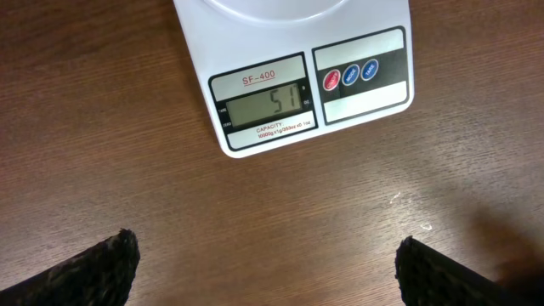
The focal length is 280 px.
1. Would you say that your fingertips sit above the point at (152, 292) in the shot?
yes
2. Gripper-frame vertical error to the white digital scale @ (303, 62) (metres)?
0.045 m up
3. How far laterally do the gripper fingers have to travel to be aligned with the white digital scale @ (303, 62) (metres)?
0.021 m to the right
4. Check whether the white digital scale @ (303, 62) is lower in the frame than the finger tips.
no
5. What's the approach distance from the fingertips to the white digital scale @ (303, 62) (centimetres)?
12.8 cm
